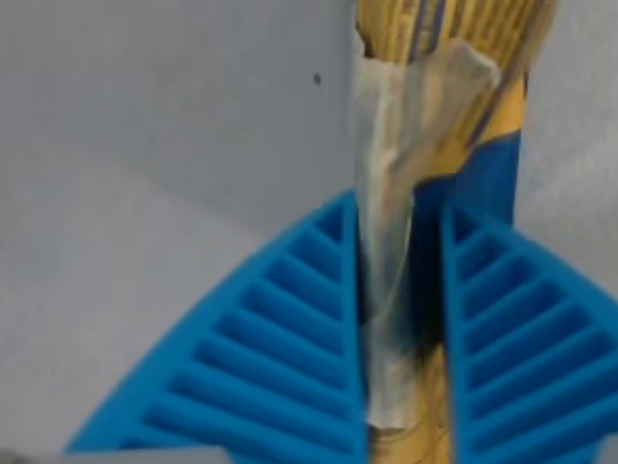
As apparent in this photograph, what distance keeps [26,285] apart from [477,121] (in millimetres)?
94

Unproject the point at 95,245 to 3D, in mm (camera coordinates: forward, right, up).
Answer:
(219, -36, -2)

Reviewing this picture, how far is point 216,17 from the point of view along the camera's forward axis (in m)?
0.202

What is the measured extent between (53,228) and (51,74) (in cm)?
2.7

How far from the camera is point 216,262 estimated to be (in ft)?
0.719

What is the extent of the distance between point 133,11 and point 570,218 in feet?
0.259

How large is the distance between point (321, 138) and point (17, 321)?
0.208 ft

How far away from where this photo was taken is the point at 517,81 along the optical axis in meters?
0.169

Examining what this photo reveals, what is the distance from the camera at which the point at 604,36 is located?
199 millimetres

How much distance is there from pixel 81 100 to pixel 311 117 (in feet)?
0.122

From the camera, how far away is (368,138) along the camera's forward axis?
160 millimetres

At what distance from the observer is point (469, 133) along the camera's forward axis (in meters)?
0.166

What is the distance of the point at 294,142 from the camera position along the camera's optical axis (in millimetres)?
209

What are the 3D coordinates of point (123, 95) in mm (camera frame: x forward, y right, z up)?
(208, -30, 22)

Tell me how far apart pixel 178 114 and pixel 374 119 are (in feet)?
0.192

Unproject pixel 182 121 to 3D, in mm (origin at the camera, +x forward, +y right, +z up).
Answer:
(209, -21, 18)

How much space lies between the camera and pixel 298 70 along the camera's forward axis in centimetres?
20.4

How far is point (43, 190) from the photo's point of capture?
21.6 cm
